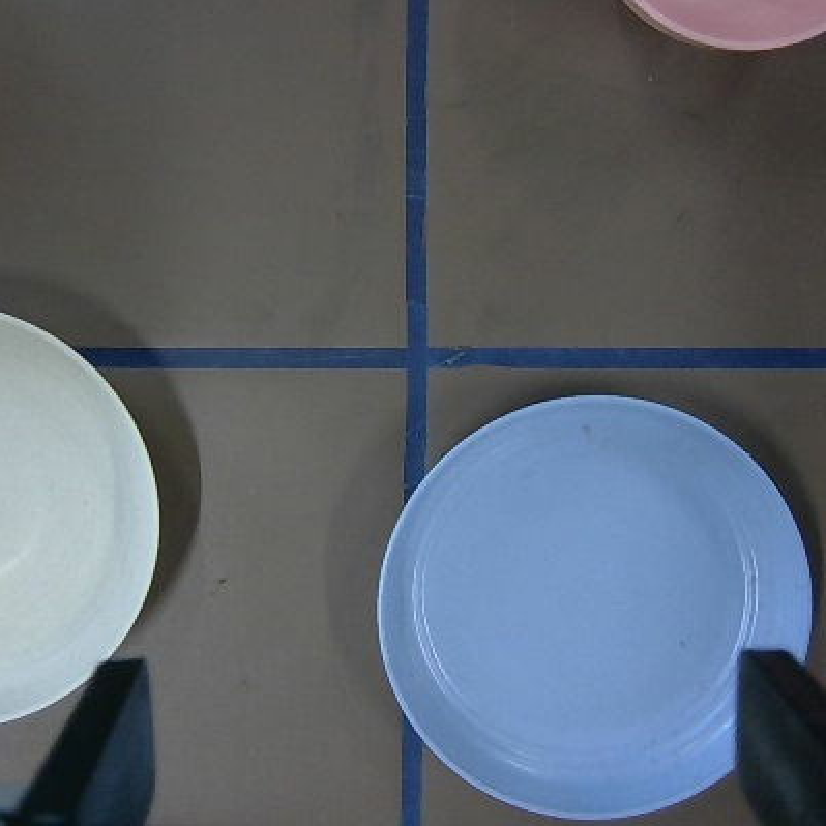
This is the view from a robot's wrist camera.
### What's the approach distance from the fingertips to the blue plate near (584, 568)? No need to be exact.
30 cm

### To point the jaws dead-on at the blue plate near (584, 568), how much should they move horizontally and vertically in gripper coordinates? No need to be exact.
right: 9 cm, down: 9 cm

